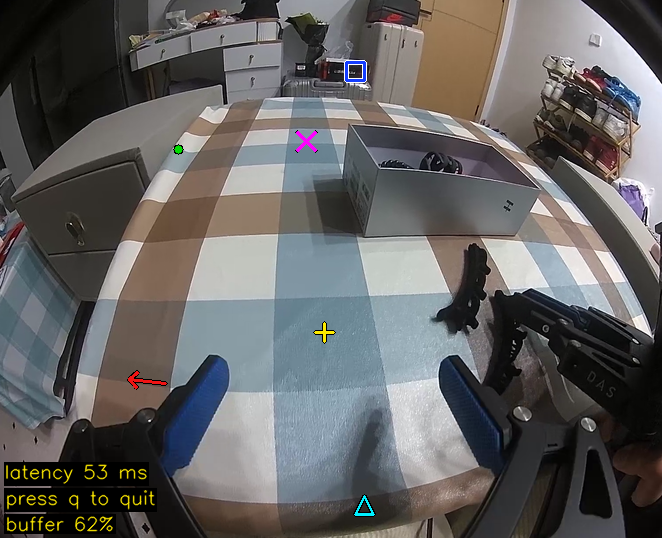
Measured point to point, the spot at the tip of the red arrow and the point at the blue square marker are 152.9 centimeters apart.
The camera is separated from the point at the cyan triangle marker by 9.5 centimeters.
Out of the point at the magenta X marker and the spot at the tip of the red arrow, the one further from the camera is the point at the magenta X marker.
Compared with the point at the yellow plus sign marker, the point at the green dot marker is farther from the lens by 15.3 centimeters.
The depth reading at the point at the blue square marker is 114.2 centimeters.
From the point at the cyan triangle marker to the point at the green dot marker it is 43.3 centimeters.
